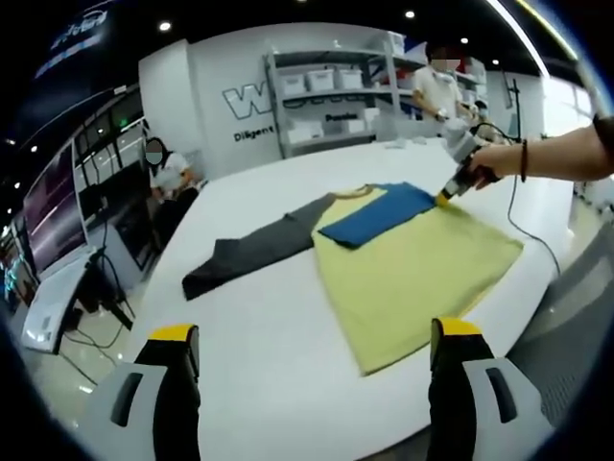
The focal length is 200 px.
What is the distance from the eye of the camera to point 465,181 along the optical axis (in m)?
0.311

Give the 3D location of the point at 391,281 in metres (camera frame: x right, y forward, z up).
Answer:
(0.110, 0.256, -0.070)

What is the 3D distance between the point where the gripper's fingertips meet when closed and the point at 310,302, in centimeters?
14.0

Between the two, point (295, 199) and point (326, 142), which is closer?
point (295, 199)

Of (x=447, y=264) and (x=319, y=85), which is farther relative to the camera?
(x=319, y=85)

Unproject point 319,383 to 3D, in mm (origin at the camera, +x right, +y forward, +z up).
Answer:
(9, 161, -152)

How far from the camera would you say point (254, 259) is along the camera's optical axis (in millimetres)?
348

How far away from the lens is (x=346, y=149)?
43.98 inches

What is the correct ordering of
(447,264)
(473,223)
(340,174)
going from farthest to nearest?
(340,174)
(473,223)
(447,264)

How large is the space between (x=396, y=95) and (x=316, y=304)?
9.186ft

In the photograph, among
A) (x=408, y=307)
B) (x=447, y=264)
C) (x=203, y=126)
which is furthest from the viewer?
(x=203, y=126)

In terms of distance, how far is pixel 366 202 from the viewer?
465mm

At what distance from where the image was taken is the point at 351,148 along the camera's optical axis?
1.132 meters

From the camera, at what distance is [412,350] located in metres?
0.169

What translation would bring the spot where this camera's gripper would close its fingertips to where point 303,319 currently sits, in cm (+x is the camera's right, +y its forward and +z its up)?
(-0.7, 11.1, -5.9)

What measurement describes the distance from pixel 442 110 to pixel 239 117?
2.314 metres

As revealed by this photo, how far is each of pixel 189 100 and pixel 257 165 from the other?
130.1 cm

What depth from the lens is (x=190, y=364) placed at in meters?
0.064

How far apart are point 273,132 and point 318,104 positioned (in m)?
0.750

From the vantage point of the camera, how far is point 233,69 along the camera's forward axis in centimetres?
190.3

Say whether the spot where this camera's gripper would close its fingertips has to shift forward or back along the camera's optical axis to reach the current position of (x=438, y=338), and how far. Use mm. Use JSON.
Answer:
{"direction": "back", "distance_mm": 49}

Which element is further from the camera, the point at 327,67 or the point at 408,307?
the point at 327,67

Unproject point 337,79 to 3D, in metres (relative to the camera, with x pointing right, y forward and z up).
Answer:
(0.304, 1.892, 1.757)

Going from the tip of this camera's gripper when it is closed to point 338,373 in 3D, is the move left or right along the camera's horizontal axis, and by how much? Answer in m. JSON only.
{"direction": "right", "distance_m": 0.030}

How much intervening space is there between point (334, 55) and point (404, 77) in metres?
1.460

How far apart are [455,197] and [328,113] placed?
266.7 cm

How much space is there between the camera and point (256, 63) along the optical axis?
77.14 inches
